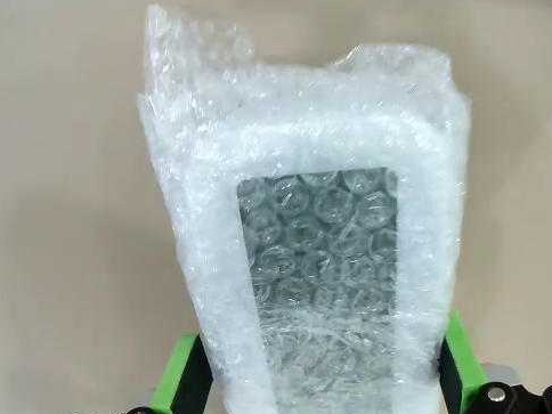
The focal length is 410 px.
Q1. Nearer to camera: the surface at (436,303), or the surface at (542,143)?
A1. the surface at (436,303)

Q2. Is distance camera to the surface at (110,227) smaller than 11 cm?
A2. no

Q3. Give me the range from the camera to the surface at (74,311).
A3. approximately 19.0 cm

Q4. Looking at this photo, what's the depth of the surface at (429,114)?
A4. approximately 9.0 cm

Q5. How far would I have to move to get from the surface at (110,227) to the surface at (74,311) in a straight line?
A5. approximately 5.7 cm

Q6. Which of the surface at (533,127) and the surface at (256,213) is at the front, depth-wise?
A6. the surface at (256,213)

